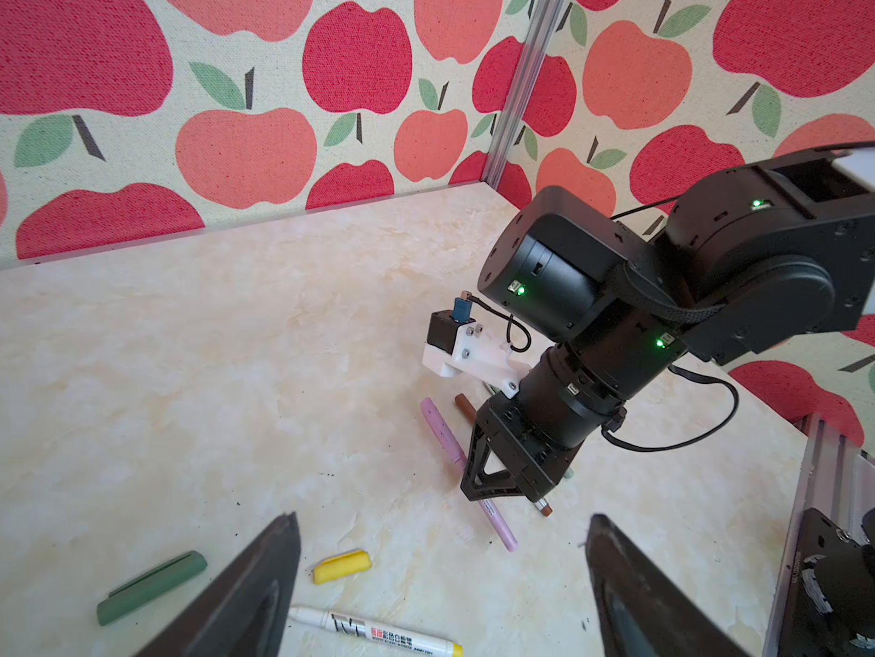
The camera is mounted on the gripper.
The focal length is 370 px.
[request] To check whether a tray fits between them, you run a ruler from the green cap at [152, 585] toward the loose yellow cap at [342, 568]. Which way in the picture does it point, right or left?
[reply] right
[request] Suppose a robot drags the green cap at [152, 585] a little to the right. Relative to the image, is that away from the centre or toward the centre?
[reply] toward the centre
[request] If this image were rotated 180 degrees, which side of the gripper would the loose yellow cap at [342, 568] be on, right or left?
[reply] right
